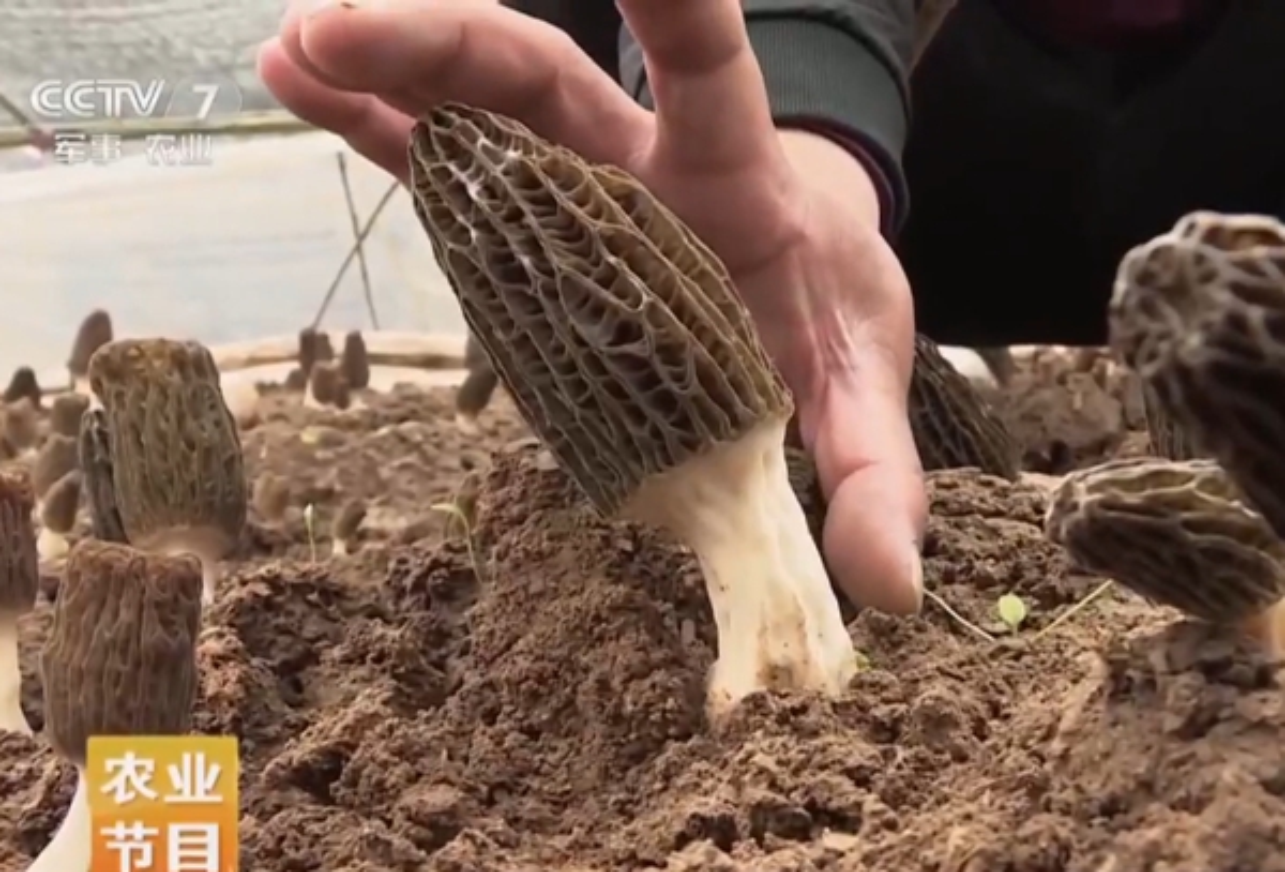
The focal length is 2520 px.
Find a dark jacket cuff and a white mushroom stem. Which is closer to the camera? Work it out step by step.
Dark jacket cuff: at (823, 95), depth: about 67.4 cm
White mushroom stem: at (754, 568), depth: about 49.4 cm
Comparison: 49.4 < 67.4
Closer to the camera: white mushroom stem
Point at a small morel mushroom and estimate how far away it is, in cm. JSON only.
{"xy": [637, 380], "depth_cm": 48.1}
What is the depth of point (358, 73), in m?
0.539
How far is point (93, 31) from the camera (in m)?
0.858
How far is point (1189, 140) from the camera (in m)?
0.865
